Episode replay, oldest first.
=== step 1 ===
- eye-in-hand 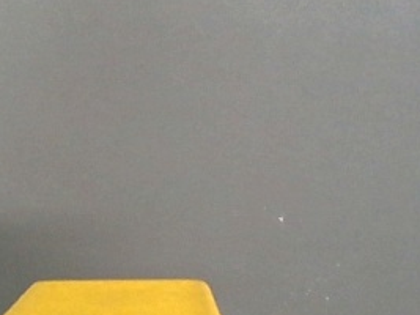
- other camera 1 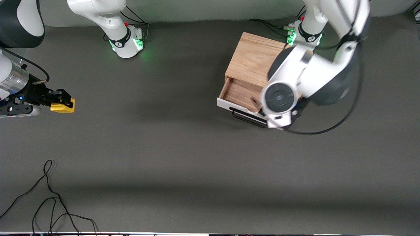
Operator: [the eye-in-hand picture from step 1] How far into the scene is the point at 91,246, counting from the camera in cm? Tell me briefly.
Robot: Depth: 53.4 cm.
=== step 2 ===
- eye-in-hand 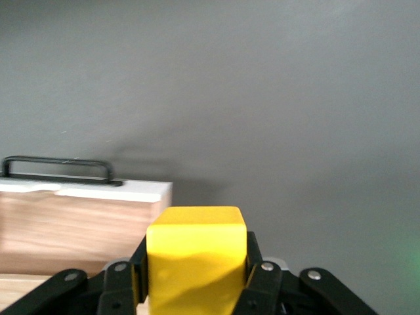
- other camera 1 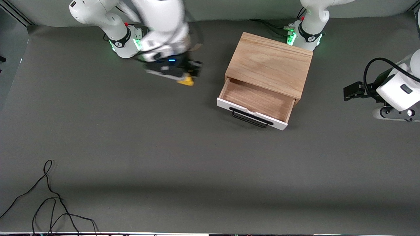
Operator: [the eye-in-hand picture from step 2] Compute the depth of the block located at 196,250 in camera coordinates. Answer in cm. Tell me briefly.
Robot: 12.5 cm.
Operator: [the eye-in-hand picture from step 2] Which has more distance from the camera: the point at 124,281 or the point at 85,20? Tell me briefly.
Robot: The point at 85,20 is the farther one.
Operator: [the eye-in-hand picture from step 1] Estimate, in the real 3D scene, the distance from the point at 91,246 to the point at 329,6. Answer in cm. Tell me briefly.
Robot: About 28.8 cm.
